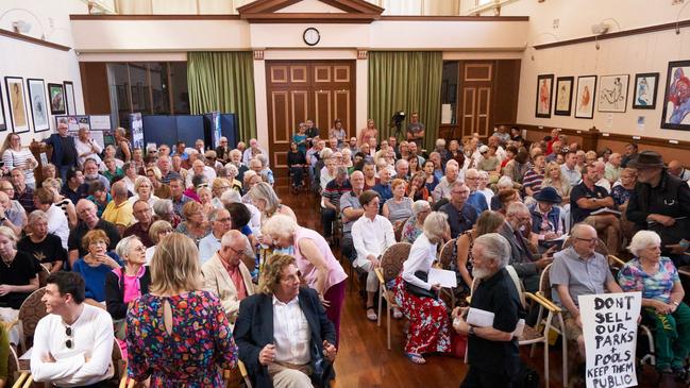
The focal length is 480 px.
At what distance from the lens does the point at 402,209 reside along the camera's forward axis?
209 inches

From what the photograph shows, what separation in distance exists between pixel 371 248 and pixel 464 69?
28.4 ft

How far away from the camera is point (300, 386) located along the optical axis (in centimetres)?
246

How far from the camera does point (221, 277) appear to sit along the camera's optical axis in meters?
3.05

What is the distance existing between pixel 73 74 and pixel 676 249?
443 inches

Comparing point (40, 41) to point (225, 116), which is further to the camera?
point (225, 116)

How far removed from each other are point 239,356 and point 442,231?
1840 mm

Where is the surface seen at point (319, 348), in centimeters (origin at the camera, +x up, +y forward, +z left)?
(-81, 254, 13)

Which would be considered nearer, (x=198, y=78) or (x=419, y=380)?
(x=419, y=380)

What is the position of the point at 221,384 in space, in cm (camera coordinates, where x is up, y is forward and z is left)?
(-87, 221, 57)

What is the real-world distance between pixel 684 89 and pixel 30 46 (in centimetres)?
1066

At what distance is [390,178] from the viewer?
616 cm

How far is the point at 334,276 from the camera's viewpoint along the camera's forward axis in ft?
10.2

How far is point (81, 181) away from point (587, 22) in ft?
29.8

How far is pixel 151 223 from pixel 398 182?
251 cm

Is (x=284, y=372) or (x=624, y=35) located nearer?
(x=284, y=372)

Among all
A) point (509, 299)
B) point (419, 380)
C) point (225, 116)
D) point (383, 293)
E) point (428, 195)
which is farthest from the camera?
point (225, 116)

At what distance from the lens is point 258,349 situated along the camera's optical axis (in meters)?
2.44

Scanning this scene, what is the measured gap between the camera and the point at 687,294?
158 inches

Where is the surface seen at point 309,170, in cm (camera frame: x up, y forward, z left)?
(47, 976, 71)

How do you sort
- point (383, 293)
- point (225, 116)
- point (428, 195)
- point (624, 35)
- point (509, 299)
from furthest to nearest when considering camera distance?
1. point (225, 116)
2. point (624, 35)
3. point (428, 195)
4. point (383, 293)
5. point (509, 299)

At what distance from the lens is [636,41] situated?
8.02m

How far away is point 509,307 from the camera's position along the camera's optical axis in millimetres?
2416
